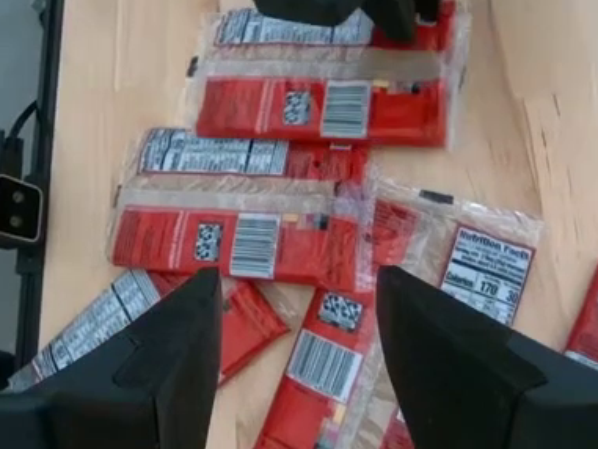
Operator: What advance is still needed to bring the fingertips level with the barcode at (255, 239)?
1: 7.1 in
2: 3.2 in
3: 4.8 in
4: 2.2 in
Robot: 1: 7.1 in
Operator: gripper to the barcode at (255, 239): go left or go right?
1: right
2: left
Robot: 2: left
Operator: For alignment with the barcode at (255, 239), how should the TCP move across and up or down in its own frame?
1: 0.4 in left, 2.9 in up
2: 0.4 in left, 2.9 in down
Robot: 2: 0.4 in left, 2.9 in down
